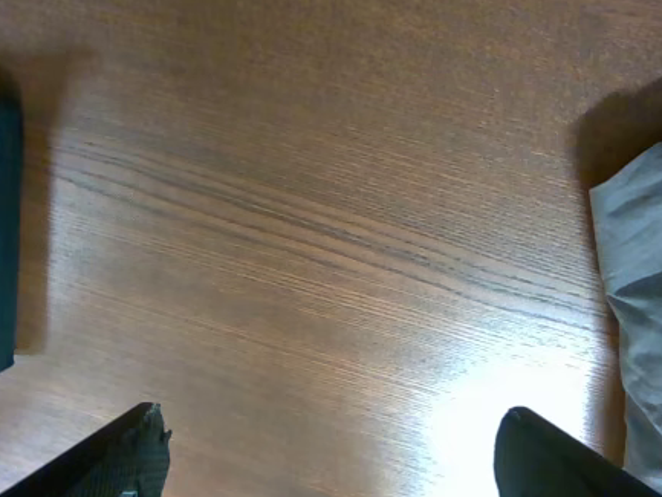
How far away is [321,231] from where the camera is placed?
0.306 meters

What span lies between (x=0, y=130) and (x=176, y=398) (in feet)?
0.686

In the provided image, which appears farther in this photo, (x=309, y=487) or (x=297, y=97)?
(x=309, y=487)

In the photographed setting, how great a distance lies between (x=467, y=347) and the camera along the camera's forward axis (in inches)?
12.47

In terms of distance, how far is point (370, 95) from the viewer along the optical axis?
279 millimetres

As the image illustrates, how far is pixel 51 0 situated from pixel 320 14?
16.0 centimetres

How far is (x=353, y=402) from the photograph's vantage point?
1.116 feet

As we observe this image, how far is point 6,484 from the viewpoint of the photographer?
1.340ft

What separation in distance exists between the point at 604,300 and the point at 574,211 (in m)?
0.059

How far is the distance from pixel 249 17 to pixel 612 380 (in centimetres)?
30.9

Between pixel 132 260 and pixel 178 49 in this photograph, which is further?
pixel 132 260

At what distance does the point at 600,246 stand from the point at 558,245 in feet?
0.081

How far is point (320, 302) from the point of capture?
1.051 feet

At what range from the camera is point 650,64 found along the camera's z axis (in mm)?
257

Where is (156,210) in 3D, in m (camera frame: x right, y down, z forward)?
(-0.111, -0.024, 0.316)

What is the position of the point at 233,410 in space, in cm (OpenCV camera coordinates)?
(-7.0, 11.6, 35.6)

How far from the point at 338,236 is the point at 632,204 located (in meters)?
0.158

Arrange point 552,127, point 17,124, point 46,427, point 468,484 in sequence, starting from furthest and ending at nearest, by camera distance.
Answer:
point 46,427, point 468,484, point 17,124, point 552,127

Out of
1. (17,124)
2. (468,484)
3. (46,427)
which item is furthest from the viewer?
(46,427)

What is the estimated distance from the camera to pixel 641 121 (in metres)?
0.264

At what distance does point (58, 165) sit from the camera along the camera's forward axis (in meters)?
0.316

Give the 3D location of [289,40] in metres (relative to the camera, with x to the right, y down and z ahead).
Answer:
(-0.023, -0.116, 0.276)
